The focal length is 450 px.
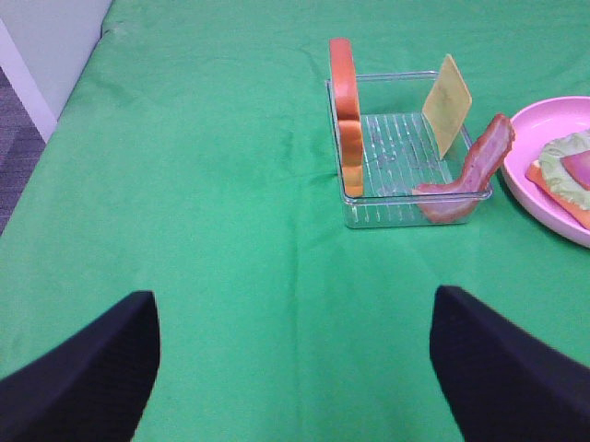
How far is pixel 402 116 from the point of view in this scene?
552mm

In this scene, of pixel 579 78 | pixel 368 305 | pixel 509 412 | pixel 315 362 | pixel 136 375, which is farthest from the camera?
pixel 579 78

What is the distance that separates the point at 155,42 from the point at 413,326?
21.18 inches

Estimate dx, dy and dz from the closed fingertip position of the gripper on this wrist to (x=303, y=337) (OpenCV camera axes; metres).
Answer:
(0.009, 0.081, 0.254)

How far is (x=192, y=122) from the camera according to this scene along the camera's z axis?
55.4 cm

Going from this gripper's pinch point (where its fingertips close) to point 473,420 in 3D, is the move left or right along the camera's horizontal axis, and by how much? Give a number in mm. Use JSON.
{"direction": "right", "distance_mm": 39}

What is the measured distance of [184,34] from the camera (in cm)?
68.5

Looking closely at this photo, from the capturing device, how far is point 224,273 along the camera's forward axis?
415 mm

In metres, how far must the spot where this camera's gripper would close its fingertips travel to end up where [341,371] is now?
0.259

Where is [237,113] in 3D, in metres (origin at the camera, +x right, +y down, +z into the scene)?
(-0.069, -0.108, 0.564)

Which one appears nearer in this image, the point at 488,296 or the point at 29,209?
the point at 488,296

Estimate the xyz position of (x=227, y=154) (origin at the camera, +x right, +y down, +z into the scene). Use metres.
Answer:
(-0.075, -0.053, 0.517)

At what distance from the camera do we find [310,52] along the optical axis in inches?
25.55

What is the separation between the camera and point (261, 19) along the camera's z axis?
2.334 ft

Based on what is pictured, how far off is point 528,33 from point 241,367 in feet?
2.030

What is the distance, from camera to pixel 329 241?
43.6cm

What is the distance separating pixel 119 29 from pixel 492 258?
615 mm

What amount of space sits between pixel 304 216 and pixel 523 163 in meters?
0.242

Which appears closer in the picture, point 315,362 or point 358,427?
point 358,427

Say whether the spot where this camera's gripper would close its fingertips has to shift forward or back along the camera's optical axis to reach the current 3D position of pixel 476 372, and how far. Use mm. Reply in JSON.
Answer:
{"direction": "back", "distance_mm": 24}

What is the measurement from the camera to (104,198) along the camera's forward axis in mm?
477

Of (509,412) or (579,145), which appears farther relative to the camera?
(579,145)

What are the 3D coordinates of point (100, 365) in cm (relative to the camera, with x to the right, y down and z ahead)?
(-3.7, 3.1, 8.7)

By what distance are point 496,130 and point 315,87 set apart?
25.7 cm

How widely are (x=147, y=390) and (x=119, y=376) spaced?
0.060 feet

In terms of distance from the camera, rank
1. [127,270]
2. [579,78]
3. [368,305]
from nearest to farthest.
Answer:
[368,305] < [127,270] < [579,78]

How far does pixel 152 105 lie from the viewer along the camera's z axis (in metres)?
0.576
